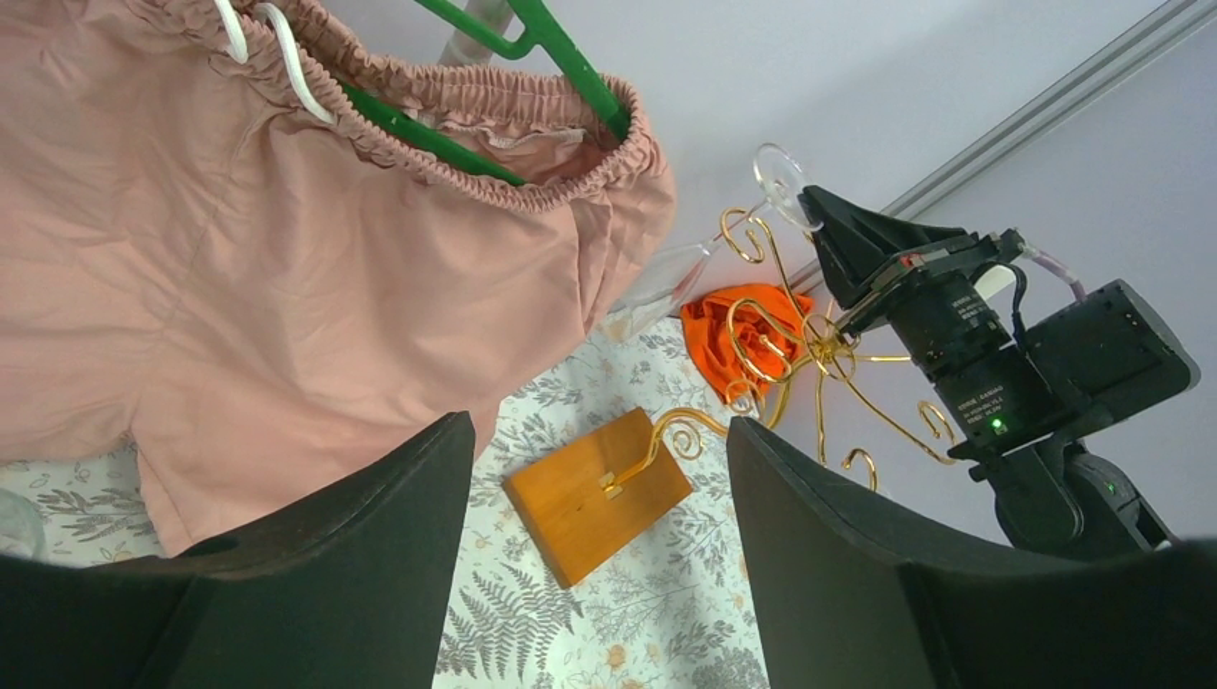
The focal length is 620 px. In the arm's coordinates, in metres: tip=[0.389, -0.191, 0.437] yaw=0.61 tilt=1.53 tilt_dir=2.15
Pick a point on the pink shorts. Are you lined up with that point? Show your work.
Pink shorts: at (284, 290)
Where the gripper would land if lowered straight down: (260, 676)
Gap right in the picture: about -0.078 m (measured parallel to the ground, though from here the point appears right of the landing spot)
Gap up in the picture: about 0.157 m
Picture right, in the arm's axes = (cos(yaw), sin(yaw)) = (cos(0.61), sin(0.61)) = (0.820, 0.573)
Picture up, in the arm's axes = (-sin(yaw), cos(yaw)) = (-0.573, 0.820)
Move = gap right * picture right + gap up * picture up = -0.078 * (0.820, 0.573) + 0.157 * (-0.573, 0.820) = (-0.154, 0.084) m
Goal = tip + move = (0.389, -0.191) + (-0.154, 0.084) = (0.235, -0.107) m
Distance to move = sqrt((-0.154)^2 + 0.084^2) = 0.175 m
Lined up (within 0.02 m)? 0.175 >= 0.02, so no
